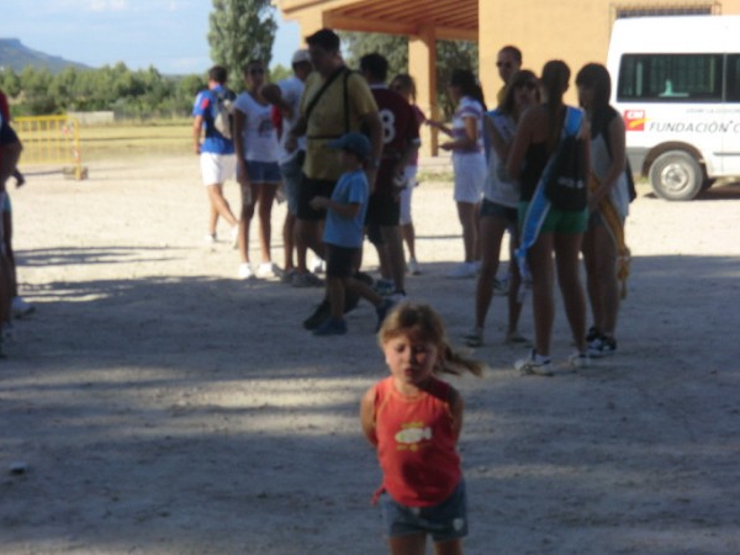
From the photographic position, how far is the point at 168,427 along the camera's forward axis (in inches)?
277

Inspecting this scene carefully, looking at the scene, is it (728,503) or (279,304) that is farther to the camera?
(279,304)

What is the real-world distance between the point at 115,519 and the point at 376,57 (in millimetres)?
5826

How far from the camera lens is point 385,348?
13.7 feet

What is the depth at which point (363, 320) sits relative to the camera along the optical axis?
1027 cm

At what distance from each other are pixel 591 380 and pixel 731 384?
742 millimetres

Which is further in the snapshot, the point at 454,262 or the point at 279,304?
the point at 454,262

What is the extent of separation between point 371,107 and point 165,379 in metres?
2.58

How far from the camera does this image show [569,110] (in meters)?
8.00

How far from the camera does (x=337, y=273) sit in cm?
938

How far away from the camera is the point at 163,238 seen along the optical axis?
16663mm

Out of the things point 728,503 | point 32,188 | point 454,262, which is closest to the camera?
point 728,503

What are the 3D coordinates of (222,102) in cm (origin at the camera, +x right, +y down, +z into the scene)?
(-144, -171, 1440)

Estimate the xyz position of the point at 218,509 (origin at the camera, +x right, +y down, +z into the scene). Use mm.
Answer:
(-571, 879, 5568)

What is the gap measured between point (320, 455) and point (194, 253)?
8.57 m

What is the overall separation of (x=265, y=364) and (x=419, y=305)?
4489 millimetres

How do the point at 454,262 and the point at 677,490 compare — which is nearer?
the point at 677,490

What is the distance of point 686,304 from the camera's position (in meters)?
10.7

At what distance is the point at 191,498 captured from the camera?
5725mm

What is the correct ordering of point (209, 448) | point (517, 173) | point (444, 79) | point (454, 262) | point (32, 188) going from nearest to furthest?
1. point (209, 448)
2. point (517, 173)
3. point (454, 262)
4. point (32, 188)
5. point (444, 79)

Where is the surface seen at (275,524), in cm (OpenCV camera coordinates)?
(-34, 90, 537)

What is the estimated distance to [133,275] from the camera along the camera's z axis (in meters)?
13.0

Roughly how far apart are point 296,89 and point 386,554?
23.5ft
